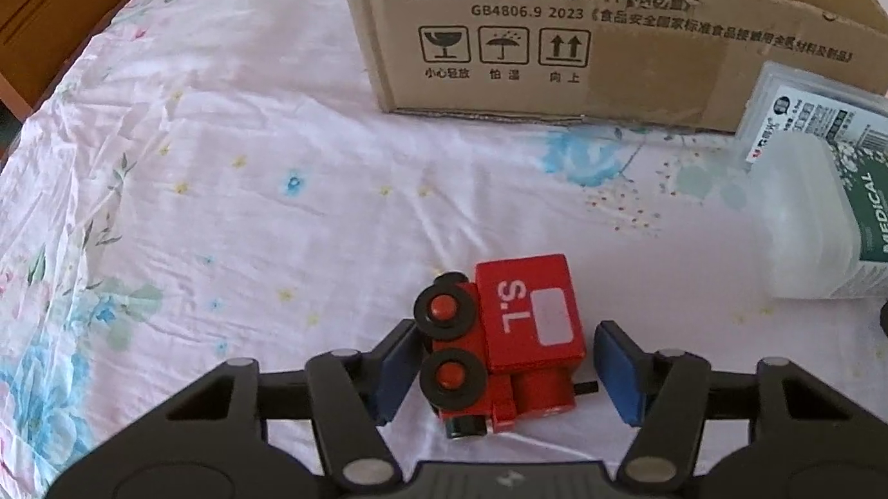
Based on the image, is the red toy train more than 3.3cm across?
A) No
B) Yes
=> B)
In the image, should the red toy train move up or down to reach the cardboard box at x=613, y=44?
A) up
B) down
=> A)
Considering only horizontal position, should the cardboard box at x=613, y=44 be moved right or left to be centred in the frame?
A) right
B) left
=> B)
